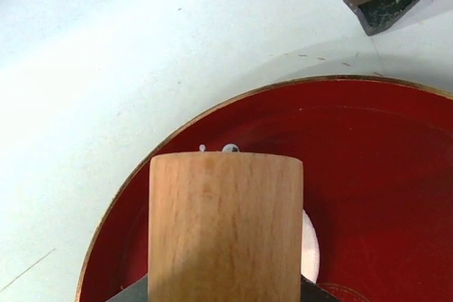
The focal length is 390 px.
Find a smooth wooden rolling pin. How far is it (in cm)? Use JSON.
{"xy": [226, 195], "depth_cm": 7.4}
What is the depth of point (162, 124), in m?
0.253
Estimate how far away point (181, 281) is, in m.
0.076
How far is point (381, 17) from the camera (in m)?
0.210
